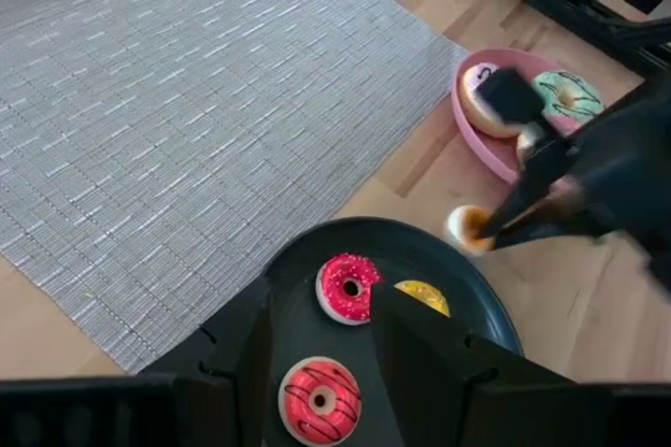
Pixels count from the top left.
In which vertical direction within the image would the gripper move away from the pink-frosted donut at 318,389?
Up.
Judging by the picture, is the black plate at 409,255 right of the gripper or left of it?
Right.
Does a forward move of 10 cm take the gripper's fingertips past the black plate at 409,255?
No.
Express, in the camera's frame, the shift needed to bring the black plate at 409,255 to the location of the pink-frosted donut at 318,389: left/right, up/down, forward/back.
7.9 cm to the left, 8.0 cm down and 7.4 cm back.
